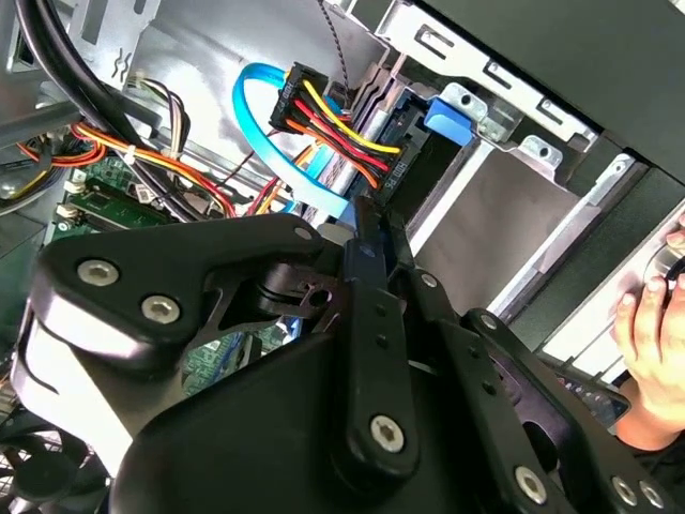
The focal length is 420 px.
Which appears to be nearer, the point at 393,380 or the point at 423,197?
the point at 393,380

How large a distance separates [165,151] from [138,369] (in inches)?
7.85

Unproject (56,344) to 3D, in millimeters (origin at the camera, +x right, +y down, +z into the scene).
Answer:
(-47, 15, 68)

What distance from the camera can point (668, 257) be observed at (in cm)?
35.5

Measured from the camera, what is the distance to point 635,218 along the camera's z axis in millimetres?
149

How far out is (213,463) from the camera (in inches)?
2.22

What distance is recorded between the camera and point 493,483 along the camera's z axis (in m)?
0.064

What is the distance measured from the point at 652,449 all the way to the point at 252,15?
56.8cm

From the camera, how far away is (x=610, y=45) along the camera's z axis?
0.405 ft

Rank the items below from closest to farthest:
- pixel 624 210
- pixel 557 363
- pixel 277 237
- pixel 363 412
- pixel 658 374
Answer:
1. pixel 363 412
2. pixel 277 237
3. pixel 624 210
4. pixel 658 374
5. pixel 557 363

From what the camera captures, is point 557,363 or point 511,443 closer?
point 511,443

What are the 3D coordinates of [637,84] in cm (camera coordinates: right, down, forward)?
(9.1, -5.2, 12.8)

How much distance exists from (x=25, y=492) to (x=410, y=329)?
0.327 metres

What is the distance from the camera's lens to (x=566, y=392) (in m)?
0.100

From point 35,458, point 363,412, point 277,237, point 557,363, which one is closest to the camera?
point 363,412

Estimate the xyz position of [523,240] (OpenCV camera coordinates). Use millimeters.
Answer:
(88, -7, 205)

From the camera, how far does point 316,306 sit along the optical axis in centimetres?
11.5

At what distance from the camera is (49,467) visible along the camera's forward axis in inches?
11.99

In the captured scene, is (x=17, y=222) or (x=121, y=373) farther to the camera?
(x=17, y=222)

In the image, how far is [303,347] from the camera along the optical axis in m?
0.084

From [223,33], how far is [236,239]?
23.0 cm

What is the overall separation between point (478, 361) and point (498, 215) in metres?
0.167

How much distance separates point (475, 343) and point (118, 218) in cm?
26.3
